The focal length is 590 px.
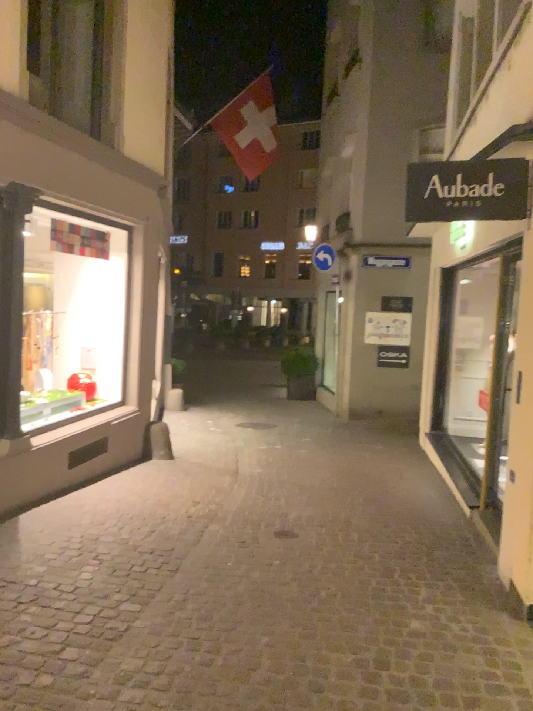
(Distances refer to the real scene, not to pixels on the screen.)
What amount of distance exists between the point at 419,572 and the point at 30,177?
3.98 m

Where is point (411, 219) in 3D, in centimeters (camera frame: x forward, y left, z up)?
(379, -93, 82)

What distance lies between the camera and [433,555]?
4.19 m

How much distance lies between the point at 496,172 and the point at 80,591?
352cm

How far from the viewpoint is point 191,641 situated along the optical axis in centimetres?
295

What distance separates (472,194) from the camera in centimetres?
365

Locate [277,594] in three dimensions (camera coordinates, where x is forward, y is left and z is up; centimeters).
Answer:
(352, -7, -146)

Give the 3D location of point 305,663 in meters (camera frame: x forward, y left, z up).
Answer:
(2.78, -0.19, -1.48)

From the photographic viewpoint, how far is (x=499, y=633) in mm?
3125

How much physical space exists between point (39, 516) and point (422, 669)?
3.16m

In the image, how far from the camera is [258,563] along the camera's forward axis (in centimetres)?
400

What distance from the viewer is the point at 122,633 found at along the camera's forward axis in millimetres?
3002

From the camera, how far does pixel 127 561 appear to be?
3.92m

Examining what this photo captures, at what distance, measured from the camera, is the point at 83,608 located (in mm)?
3229

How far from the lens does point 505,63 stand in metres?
4.38
